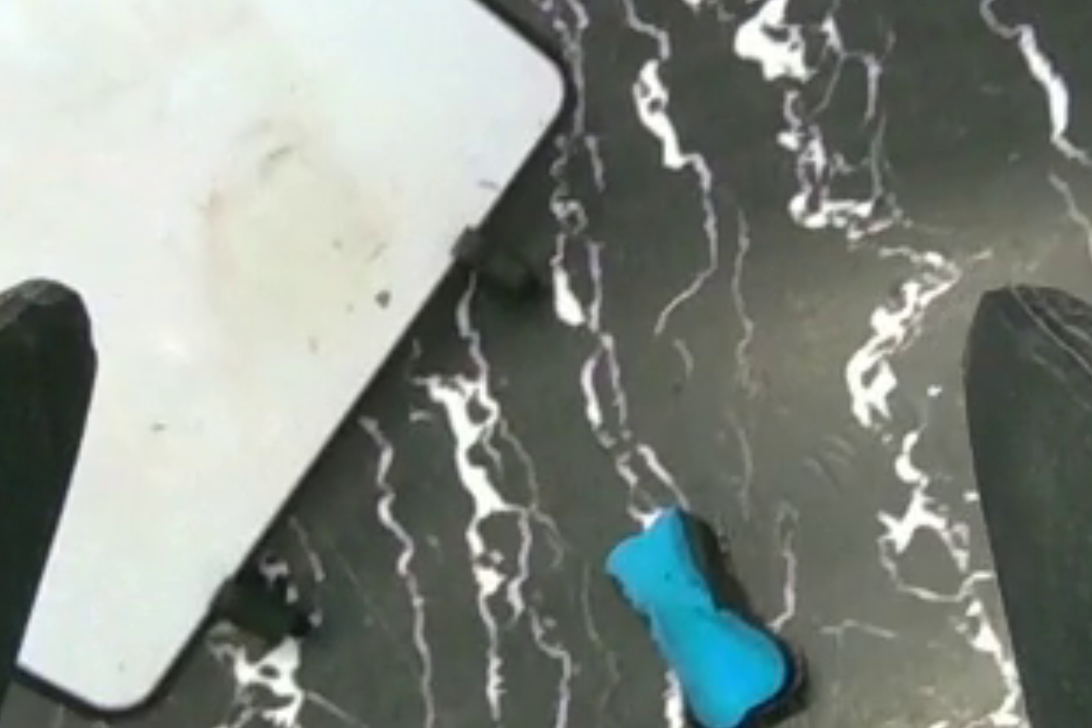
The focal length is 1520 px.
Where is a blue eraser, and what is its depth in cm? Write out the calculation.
Pixel: (733, 666)
Edge pixels: (638, 534), (765, 718)
Apparent size = √((765 − 638)² + (718 − 534)²) = 224 px
Real size ≈ 7.1 cm
Depth = focal length × real size ÷ apparent size = 1520 × 7.1 ÷ 224 = 48.2 cm
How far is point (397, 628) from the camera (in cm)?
54.9
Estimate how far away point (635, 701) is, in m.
0.504
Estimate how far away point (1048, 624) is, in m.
0.125
